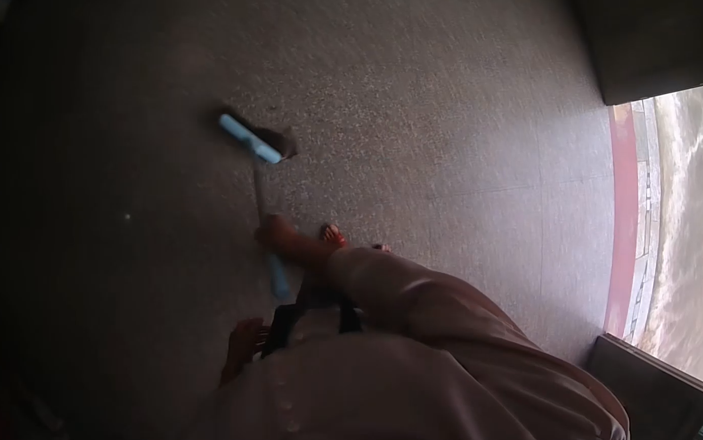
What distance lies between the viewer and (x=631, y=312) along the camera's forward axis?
61.61 inches

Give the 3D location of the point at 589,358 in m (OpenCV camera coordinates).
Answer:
(1.630, 1.086, 1.601)

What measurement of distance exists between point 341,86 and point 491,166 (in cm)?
75.8

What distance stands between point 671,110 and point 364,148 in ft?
8.705

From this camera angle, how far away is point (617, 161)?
1.356m

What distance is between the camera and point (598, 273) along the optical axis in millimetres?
1462

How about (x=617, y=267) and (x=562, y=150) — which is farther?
(x=617, y=267)

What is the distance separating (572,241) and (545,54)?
1.036 metres

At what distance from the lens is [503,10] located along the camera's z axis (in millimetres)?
1208

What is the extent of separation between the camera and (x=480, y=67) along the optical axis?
4.032 ft

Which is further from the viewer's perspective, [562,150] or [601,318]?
[601,318]

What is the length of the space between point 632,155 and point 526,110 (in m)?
0.941

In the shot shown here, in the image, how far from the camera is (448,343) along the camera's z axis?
254 mm

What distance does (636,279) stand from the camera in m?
1.520

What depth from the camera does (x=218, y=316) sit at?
137.2cm

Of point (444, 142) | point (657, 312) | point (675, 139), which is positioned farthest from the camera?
point (657, 312)

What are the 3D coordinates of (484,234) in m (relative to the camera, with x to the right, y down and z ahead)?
(0.603, 0.078, 1.344)

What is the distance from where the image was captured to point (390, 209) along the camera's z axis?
1.302 meters

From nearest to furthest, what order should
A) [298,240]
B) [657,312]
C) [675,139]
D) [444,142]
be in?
[298,240] → [444,142] → [675,139] → [657,312]

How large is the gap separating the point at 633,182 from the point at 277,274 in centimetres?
211.6

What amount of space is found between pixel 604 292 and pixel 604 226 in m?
0.460

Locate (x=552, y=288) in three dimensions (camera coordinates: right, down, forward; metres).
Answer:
(1.067, 0.414, 1.423)

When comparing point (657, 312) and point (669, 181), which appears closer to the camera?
point (669, 181)
